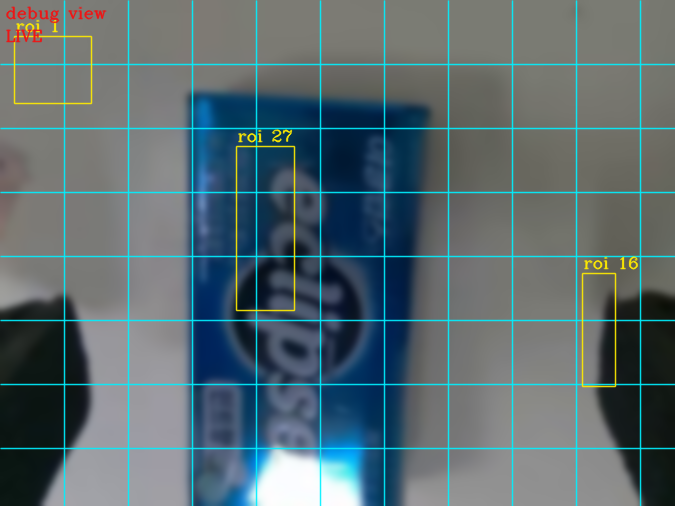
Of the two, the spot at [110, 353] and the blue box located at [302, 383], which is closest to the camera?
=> The blue box located at [302, 383]
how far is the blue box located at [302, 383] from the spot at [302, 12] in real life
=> 6.5 centimeters
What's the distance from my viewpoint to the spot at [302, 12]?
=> 13.5 centimeters
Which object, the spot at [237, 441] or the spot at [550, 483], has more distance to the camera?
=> The spot at [550, 483]
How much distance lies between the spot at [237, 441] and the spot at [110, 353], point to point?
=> 3.9 centimeters
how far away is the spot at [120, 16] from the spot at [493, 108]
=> 6.8 centimeters
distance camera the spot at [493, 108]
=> 13.6 centimeters
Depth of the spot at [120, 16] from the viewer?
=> 13.8 centimeters
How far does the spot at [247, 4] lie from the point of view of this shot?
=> 13.6 centimeters
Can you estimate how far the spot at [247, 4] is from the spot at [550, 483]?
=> 10.9 centimeters
